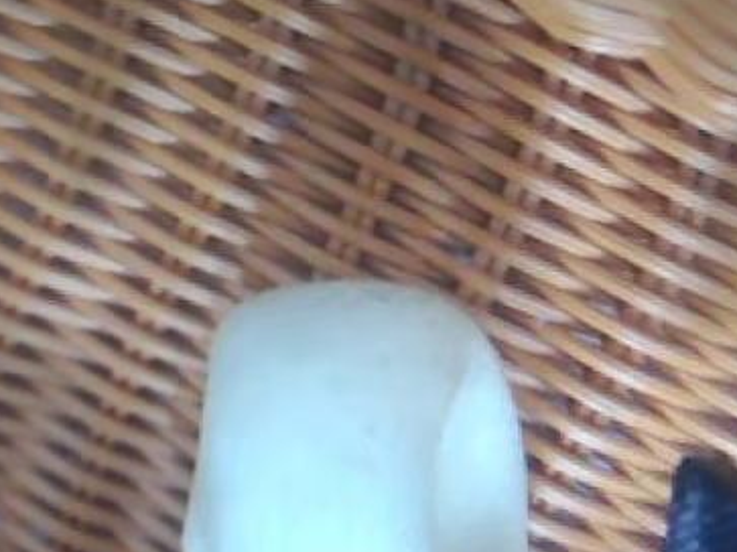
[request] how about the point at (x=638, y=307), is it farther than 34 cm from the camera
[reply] no
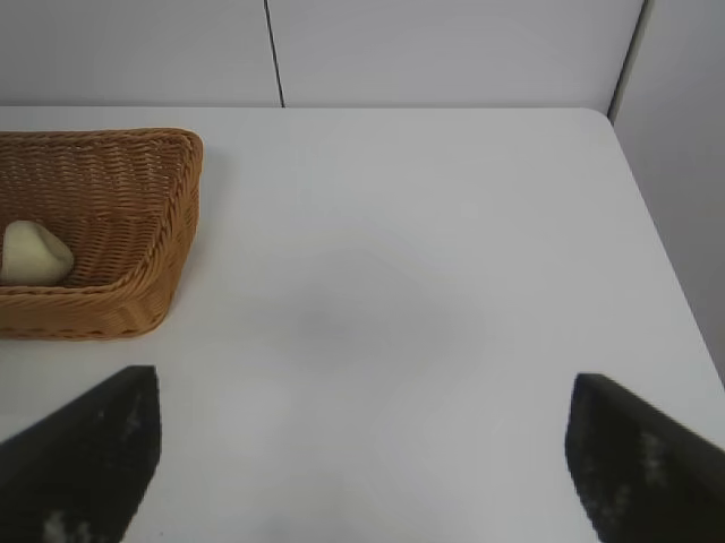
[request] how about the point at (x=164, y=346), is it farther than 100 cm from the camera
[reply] no
